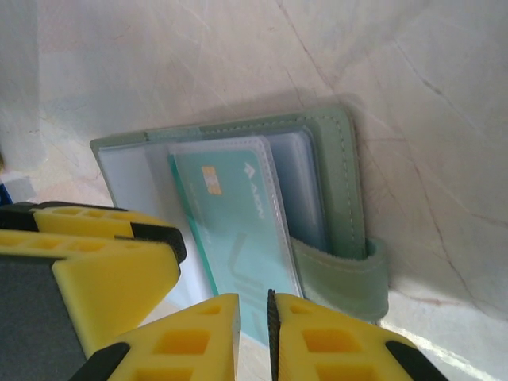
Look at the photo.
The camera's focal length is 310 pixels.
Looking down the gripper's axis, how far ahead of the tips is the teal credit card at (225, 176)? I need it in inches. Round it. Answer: About 1 inch
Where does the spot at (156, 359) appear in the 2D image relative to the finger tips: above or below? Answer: Below
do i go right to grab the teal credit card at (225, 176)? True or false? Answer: False
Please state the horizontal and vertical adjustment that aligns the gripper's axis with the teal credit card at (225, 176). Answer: Left by 1.0 cm / up by 3.0 cm
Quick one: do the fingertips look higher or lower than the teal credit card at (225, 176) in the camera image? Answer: Lower
